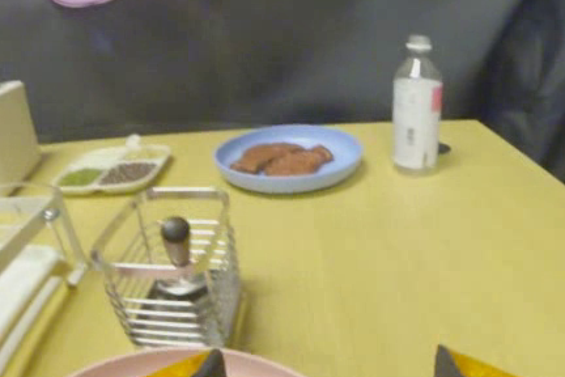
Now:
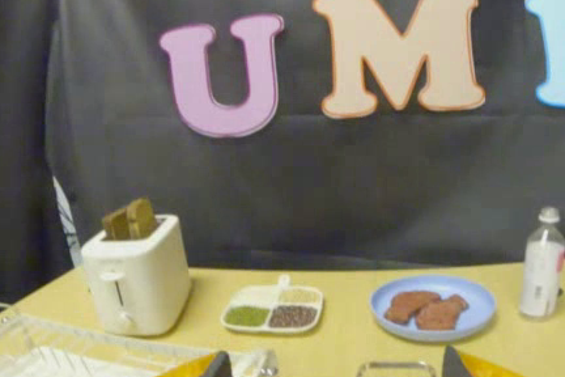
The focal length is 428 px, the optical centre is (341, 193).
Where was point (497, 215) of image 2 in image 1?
[377, 73]
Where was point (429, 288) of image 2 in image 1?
[290, 140]
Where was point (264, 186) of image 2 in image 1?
[125, 53]
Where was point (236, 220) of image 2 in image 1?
[100, 92]
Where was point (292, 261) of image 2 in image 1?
[158, 129]
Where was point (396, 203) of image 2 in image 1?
[264, 62]
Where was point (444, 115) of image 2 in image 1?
out of view
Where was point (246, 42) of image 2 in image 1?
out of view
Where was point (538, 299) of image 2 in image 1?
[412, 145]
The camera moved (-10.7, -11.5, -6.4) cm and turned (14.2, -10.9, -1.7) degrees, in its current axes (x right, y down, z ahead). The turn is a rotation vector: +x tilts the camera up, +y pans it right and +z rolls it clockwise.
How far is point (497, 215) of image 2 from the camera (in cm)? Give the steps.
In image 1: (377, 73)
Lens distortion: too large to triangulate
Depth: about 89.4 cm
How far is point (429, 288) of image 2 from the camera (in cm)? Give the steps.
In image 1: (290, 140)
Lens distortion: too large to triangulate
Depth: about 71.5 cm
